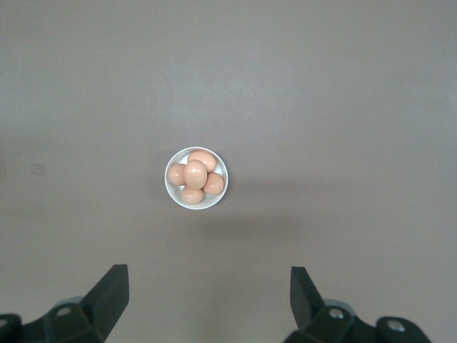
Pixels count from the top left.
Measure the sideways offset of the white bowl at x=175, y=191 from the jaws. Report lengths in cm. left 9.2 cm
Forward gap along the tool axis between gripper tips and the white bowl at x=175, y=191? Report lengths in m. 0.372 m
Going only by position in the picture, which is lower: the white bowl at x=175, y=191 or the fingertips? the fingertips
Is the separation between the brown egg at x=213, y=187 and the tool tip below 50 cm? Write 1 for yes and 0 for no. 1
